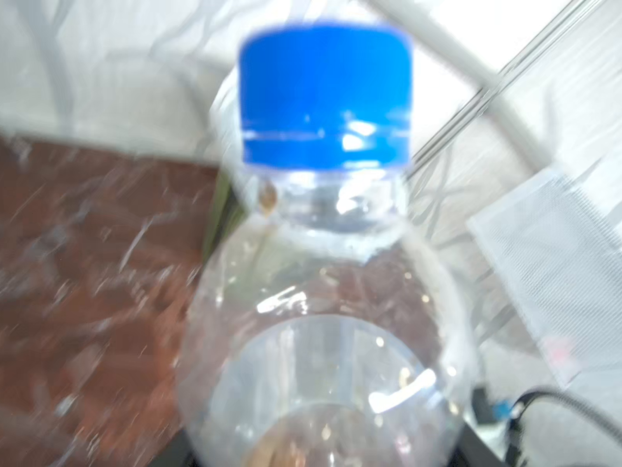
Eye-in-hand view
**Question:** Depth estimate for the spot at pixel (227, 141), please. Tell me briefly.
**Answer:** About 24.7 centimetres from the camera.

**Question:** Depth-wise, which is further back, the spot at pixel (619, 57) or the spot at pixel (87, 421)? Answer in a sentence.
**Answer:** I'd go with the spot at pixel (619, 57).

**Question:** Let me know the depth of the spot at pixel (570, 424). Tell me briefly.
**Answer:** 51.8 centimetres, roughly.

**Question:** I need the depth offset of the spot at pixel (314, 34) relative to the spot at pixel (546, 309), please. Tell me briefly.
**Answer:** Approximately -47.1 centimetres.

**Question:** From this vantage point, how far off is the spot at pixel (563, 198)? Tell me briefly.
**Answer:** 50.4 centimetres from the camera.

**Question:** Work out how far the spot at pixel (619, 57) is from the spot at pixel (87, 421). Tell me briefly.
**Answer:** Estimated: 99.9 centimetres.

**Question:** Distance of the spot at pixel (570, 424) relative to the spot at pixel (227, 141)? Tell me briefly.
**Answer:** Somewhere around 81.9 centimetres.

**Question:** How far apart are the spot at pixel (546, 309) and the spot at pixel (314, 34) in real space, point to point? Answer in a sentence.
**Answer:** My estimate is 71.0 centimetres.

